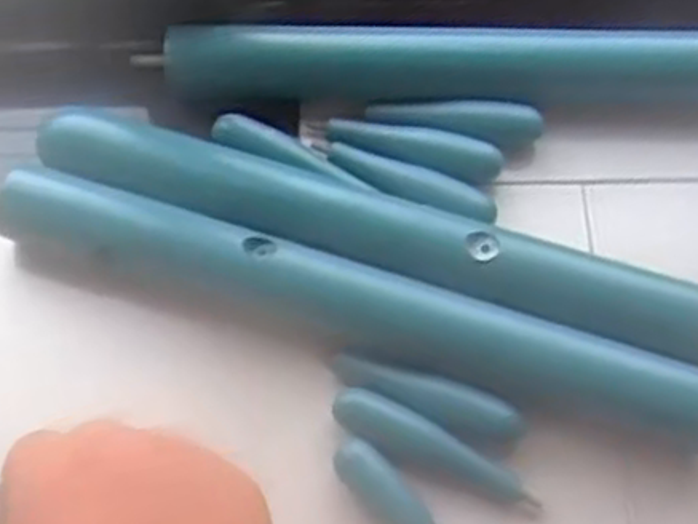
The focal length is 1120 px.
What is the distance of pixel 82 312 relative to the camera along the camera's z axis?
76.8 centimetres

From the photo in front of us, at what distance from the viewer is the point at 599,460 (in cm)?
69.4

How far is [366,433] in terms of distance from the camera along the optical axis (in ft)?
2.294

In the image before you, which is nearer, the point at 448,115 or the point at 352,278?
the point at 352,278

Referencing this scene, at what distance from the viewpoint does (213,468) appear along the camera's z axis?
0.369 m

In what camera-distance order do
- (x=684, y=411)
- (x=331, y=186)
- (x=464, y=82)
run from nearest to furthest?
(x=684, y=411) → (x=331, y=186) → (x=464, y=82)

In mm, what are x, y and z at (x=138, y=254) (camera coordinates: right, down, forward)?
(-134, -5, 710)

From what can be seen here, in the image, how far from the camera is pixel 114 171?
756 millimetres

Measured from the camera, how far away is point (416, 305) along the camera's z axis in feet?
2.317

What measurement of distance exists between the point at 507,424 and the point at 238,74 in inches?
12.33

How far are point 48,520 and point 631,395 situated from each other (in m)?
0.428

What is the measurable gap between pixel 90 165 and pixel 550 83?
1.186 ft

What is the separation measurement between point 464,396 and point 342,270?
110mm

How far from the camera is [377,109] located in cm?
80.6

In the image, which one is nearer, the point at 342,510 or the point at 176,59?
the point at 342,510

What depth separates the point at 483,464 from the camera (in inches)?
27.51

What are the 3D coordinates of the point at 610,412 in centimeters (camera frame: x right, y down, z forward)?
(16.1, 9.3, 68.8)

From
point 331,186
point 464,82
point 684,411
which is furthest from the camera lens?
point 464,82

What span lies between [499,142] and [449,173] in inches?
1.66

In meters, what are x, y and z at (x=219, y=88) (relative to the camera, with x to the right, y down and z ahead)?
(-0.092, -0.124, 0.794)

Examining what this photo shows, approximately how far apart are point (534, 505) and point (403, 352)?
0.124 m

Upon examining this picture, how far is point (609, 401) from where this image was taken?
688 mm
